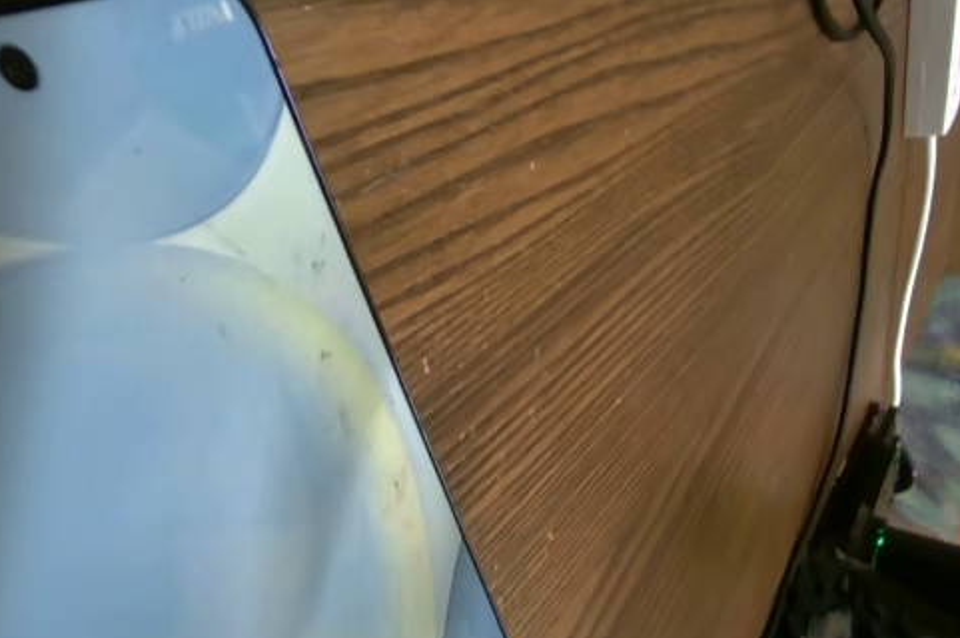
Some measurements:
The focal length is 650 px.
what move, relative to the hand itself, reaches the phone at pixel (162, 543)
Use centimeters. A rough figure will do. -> left: 4, up: 2, back: 1
